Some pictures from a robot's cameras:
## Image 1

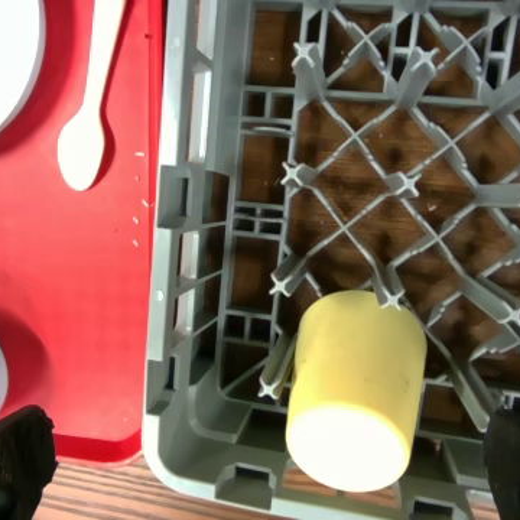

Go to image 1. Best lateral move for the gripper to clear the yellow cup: left.
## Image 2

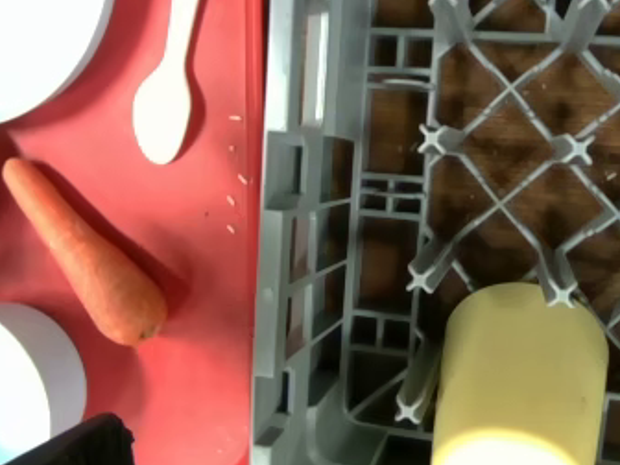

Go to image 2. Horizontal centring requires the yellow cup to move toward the left.
